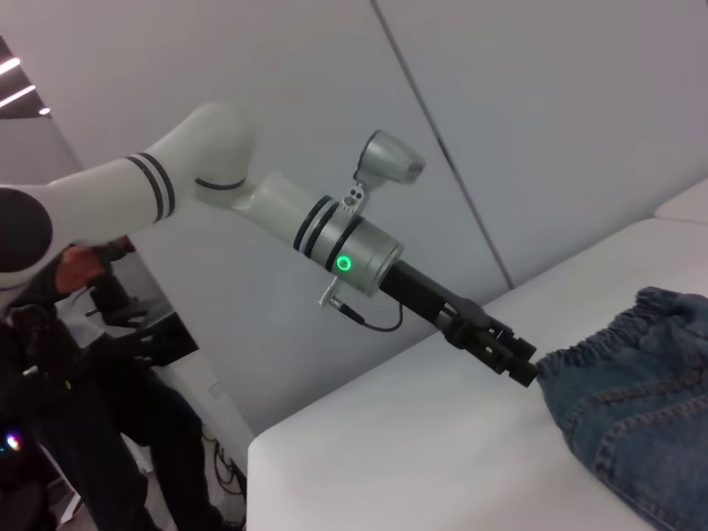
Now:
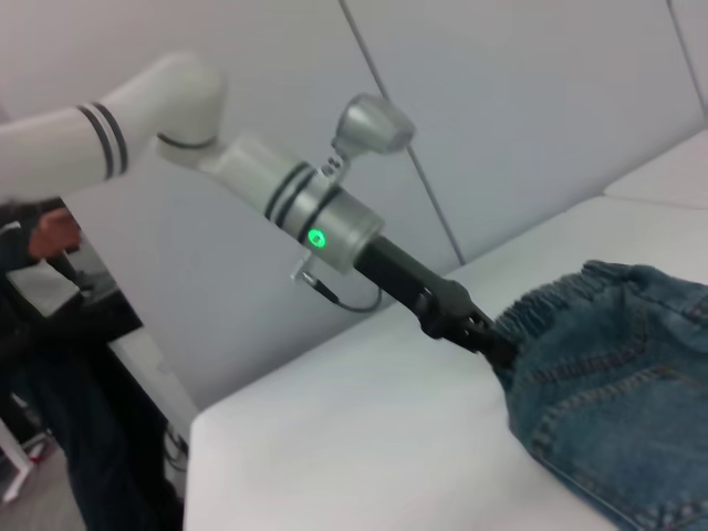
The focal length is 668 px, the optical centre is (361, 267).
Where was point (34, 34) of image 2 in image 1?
[101, 75]
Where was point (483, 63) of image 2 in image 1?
[530, 89]
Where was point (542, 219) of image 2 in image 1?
[592, 242]
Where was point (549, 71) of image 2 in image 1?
[596, 95]
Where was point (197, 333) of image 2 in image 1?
[252, 357]
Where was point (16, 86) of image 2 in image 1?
[84, 124]
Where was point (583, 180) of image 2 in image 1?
[634, 202]
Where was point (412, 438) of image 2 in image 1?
[467, 462]
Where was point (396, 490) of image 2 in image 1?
[454, 514]
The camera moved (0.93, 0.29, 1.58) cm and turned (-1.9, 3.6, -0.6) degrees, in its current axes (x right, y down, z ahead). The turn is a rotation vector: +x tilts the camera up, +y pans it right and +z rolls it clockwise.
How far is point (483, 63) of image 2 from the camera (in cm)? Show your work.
Same point in image 1: (530, 89)
Lens distortion: small
With the camera's turn undone = (530, 89) rotated by (1.9, -3.6, 0.6) degrees = (489, 69)
Disparity in x = 489 - 483 = 6 px, too small to triangulate
Depth by eye ≈ 82.5 cm
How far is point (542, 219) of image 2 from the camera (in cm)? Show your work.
Same point in image 1: (592, 242)
Lens distortion: small
With the camera's turn undone = (592, 242) rotated by (1.9, -3.6, 0.6) degrees = (547, 223)
Disparity in x = 547 - 542 = 5 px, too small to triangulate
Depth by eye ≈ 89.8 cm
